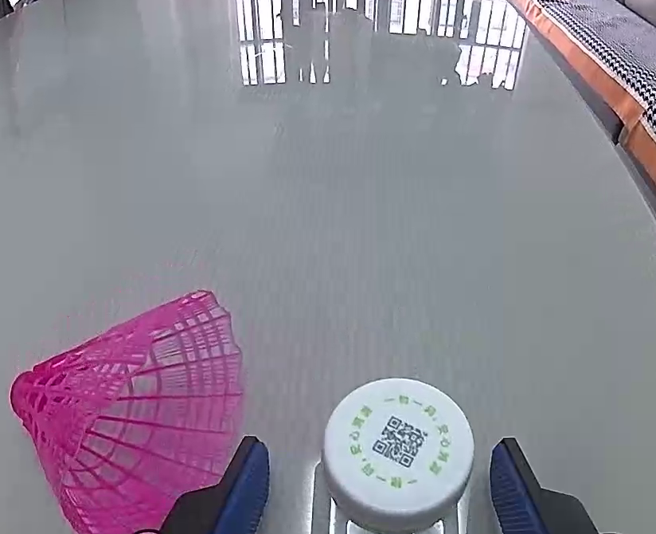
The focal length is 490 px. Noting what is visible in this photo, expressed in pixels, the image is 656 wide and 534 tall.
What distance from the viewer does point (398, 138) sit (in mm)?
236

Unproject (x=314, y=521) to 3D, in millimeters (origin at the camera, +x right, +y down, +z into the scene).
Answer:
(-4, 64, 113)

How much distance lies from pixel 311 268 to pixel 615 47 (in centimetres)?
152.6

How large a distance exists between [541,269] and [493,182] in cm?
5.5

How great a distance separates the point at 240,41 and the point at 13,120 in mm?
185

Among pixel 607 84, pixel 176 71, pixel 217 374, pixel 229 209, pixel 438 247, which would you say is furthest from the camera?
pixel 607 84

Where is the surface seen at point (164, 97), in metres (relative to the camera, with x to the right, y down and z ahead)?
(-0.105, -0.110, 0.288)

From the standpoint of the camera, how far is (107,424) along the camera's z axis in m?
0.13

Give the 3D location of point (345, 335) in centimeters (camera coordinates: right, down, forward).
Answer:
(0.5, 2.1, 15.4)

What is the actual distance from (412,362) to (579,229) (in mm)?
102

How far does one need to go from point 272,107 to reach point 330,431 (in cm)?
20.0

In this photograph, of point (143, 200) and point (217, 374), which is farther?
point (143, 200)

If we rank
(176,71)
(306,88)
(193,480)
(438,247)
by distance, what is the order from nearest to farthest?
(193,480) < (438,247) < (306,88) < (176,71)

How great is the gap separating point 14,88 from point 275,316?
1.264ft

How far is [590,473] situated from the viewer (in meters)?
0.12

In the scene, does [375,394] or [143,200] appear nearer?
[375,394]

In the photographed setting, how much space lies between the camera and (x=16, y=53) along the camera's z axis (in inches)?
17.77

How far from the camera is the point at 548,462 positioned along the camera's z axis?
0.392 ft

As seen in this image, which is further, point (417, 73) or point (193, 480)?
point (417, 73)

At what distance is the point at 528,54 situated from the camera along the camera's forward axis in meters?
0.33

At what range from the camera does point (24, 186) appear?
23.4cm

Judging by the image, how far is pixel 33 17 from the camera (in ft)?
1.98

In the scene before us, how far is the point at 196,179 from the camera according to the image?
0.718 feet
